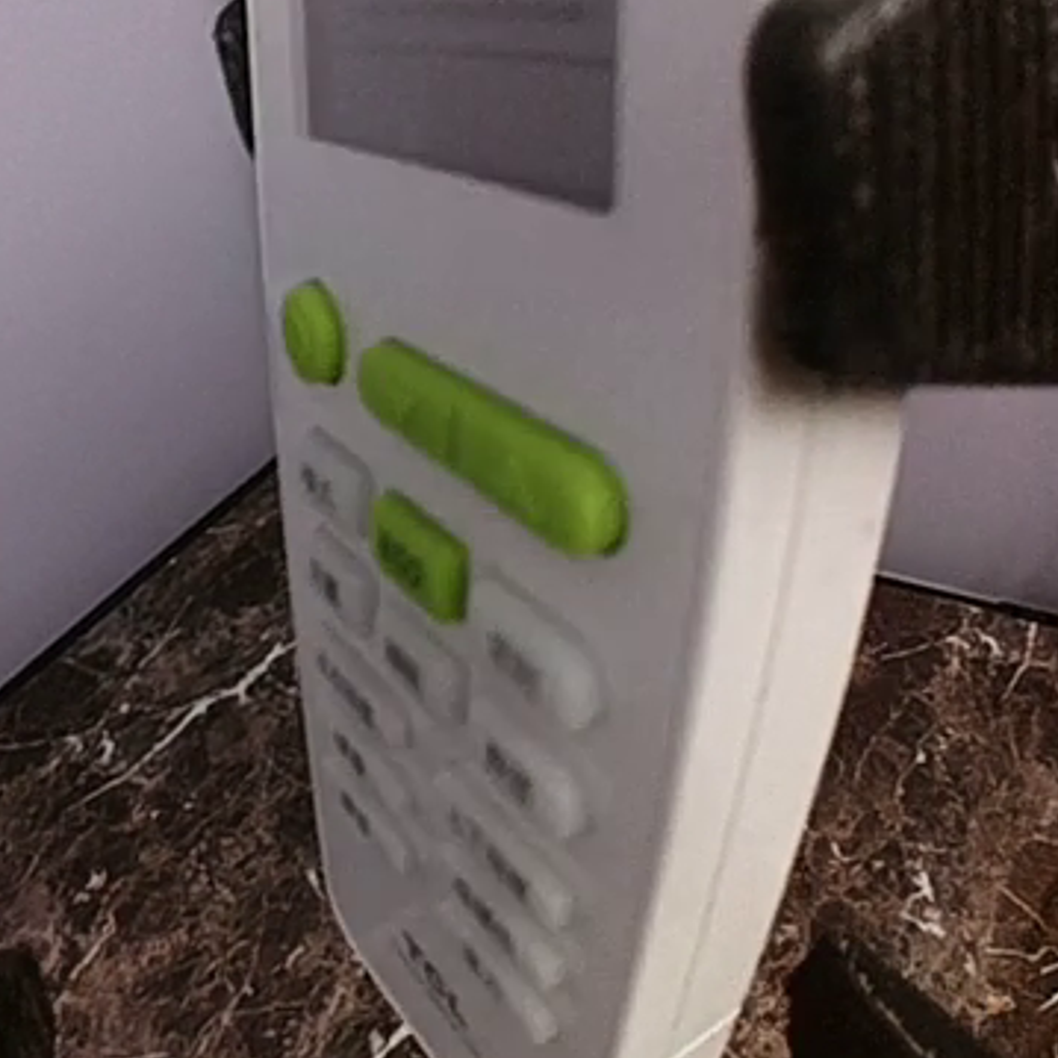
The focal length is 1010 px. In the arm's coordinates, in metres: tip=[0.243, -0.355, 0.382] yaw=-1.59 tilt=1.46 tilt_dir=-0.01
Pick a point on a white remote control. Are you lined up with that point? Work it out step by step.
White remote control: pixel (587, 540)
Spot straight below the gripper: (427, 1005)
Error right in the image: about 0.014 m
Error up in the image: about -0.010 m (measured in the arm's xy plane; from this camera angle, the point appears above the landing spot)
Image right, in the arm's axes = (cos(yaw), sin(yaw)) = (cos(-1.59), sin(-1.59)) = (-0.019, -1.000)
Image up, in the arm's axes = (-sin(yaw), cos(yaw)) = (1.000, -0.019)
Move = error right * image right + error up * image up = 0.014 * (-0.019, -1.000) + (-0.010) * (1.000, -0.019) = (-0.010, -0.014) m
Goal = tip + move = (0.243, -0.355) + (-0.010, -0.014) = (0.233, -0.369) m
Distance to move = sqrt((-0.010)^2 + (-0.014)^2) = 0.017 m
Lined up (within 0.02 m)? 0.017 < 0.02, so yes
